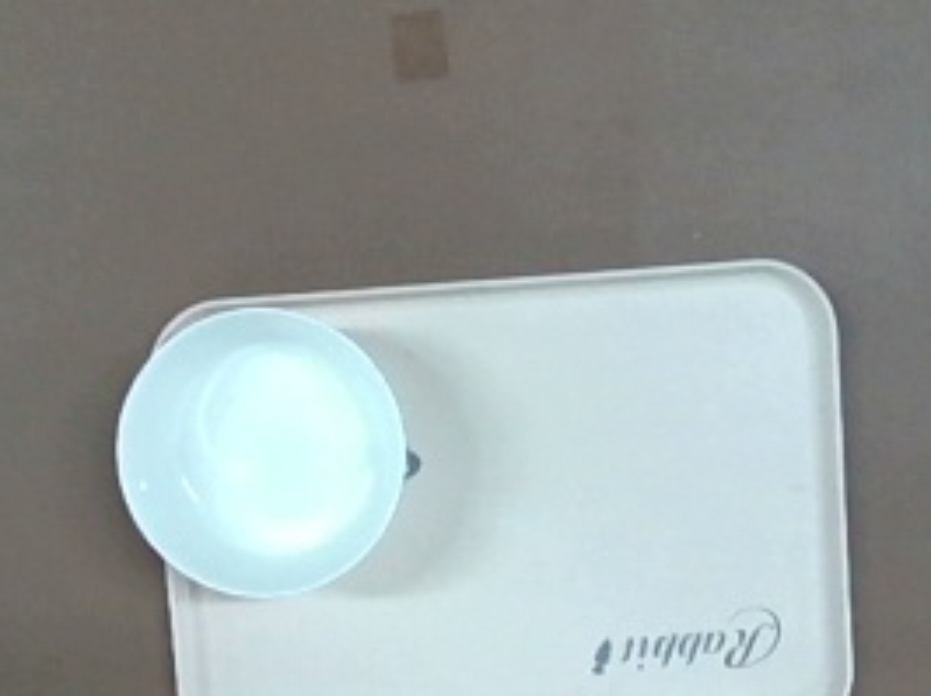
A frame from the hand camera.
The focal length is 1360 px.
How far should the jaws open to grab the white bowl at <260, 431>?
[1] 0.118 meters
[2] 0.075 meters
[1] 0.118 meters

